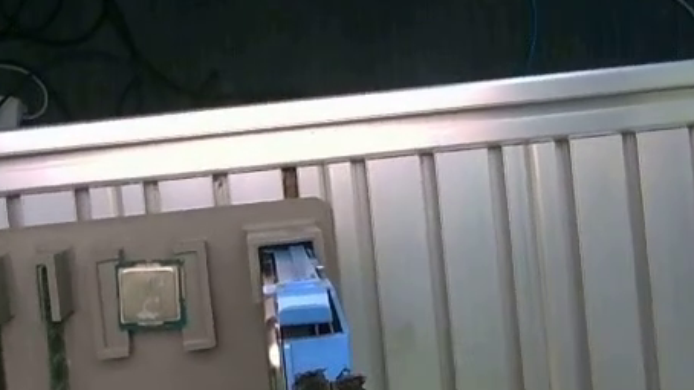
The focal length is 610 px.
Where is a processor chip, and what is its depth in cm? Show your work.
Position in the image: (150, 286)
Edges: (148, 262), (152, 327)
Apparent span = sqrt((152 - 148)^2 + (327 - 262)^2) = 65 px
True span: about 3.6 cm
Depth = focal length * true span / apparent span = 610 * 3.6 / 65 = 33.8 cm
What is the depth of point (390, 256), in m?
0.348
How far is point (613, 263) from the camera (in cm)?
34.9
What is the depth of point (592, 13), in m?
1.184
